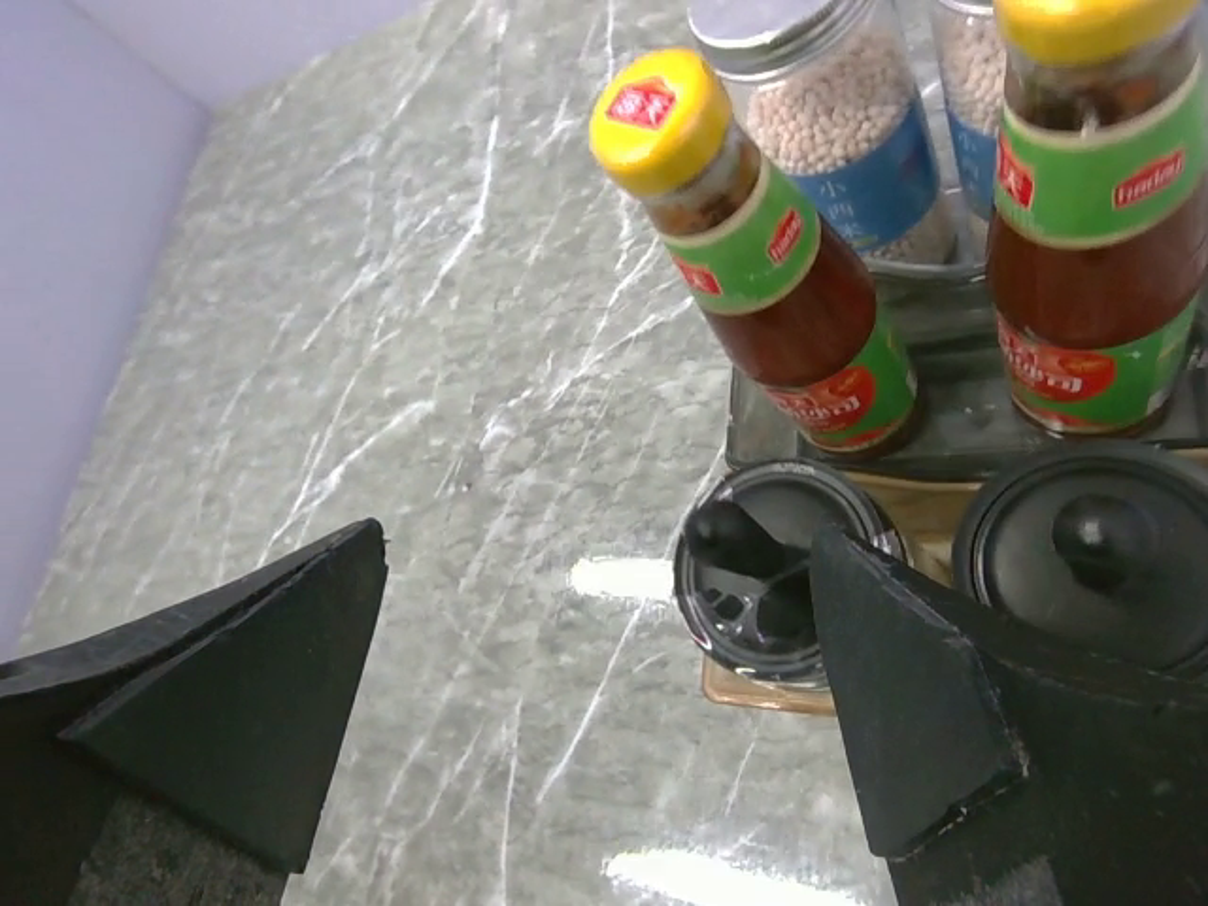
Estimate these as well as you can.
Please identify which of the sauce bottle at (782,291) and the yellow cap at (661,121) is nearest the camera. The yellow cap
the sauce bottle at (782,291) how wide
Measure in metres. ~0.041m
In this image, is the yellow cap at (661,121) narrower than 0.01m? No
